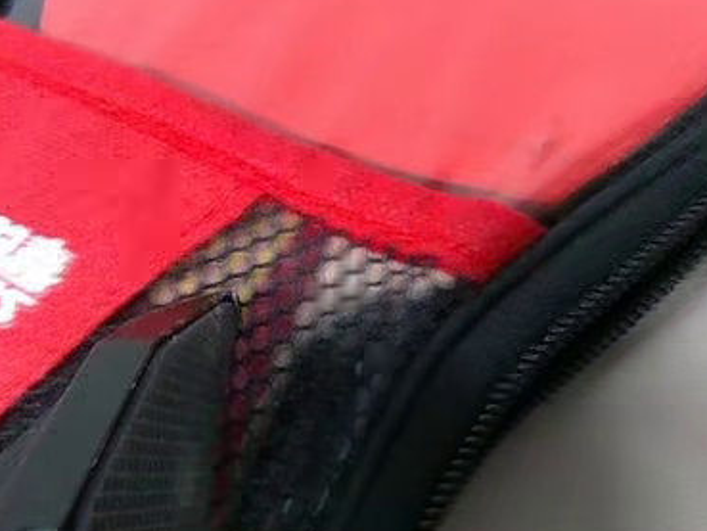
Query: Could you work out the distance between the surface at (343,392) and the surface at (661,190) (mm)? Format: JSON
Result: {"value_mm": 50}
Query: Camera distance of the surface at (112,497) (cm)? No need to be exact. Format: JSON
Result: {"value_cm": 6}
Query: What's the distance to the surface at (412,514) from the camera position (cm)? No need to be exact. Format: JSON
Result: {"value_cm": 9}
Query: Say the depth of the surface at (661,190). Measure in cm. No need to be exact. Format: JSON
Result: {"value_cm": 10}
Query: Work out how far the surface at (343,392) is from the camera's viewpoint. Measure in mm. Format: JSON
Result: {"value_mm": 98}
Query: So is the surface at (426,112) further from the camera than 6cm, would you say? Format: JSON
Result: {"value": true}
